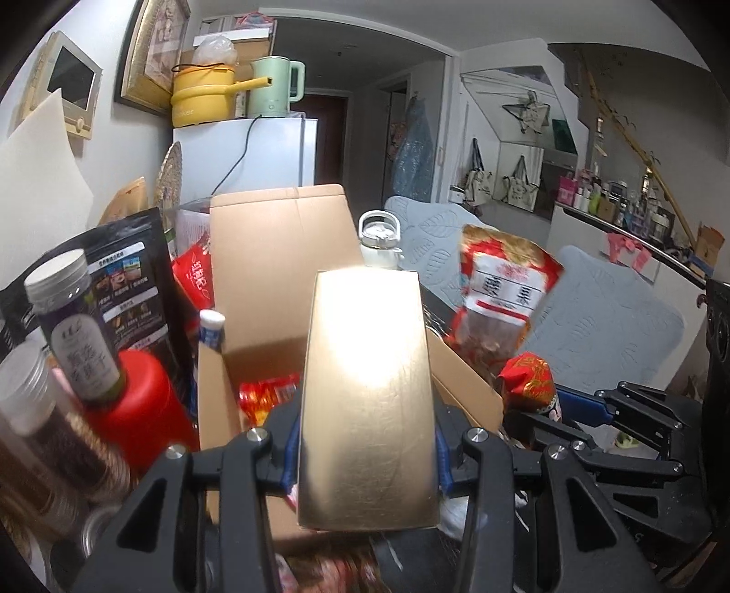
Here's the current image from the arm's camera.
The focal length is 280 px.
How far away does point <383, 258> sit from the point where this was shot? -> 24.2 inches
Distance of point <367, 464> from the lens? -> 3.0 inches
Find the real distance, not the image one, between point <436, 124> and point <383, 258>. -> 67.2 inches
